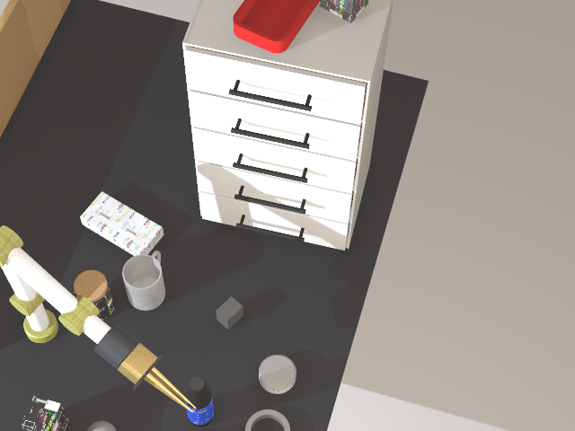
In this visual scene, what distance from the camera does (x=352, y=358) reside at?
355.6cm

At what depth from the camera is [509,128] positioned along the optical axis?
4004mm

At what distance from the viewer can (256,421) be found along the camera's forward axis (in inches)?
98.60

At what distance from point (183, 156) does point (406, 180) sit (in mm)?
1233

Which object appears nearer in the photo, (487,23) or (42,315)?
(42,315)

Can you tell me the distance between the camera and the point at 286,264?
270.8cm

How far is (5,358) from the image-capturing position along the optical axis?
257.6cm

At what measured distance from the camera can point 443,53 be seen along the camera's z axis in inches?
164.15

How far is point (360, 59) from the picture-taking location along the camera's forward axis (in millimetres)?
2173

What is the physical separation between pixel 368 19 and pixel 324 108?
7.69 inches

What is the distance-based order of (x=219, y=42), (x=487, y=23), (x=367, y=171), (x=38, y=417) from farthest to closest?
(x=487, y=23) → (x=367, y=171) → (x=38, y=417) → (x=219, y=42)

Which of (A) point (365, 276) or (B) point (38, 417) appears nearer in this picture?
(B) point (38, 417)

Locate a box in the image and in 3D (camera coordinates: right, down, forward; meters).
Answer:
[121, 225], at (-0.399, 0.025, 2.709)

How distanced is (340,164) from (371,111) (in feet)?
0.43

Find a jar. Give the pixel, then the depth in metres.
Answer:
(95,291), 2.536 metres

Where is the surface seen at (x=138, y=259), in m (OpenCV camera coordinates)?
(-0.344, 0.101, 2.598)

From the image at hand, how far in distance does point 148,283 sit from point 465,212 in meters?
1.50

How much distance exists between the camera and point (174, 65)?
3001 millimetres

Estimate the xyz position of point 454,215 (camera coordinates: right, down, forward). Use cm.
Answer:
(56.6, 0.2, 382.2)
